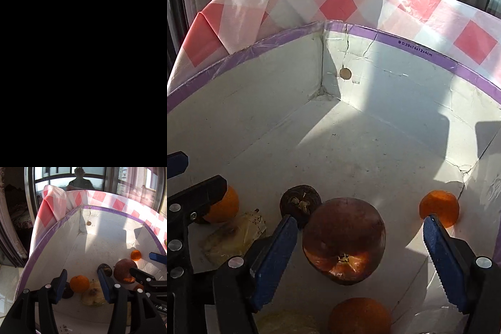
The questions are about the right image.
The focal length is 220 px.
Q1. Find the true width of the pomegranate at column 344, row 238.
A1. 5.8 centimetres

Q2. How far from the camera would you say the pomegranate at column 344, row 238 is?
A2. 13.6 centimetres

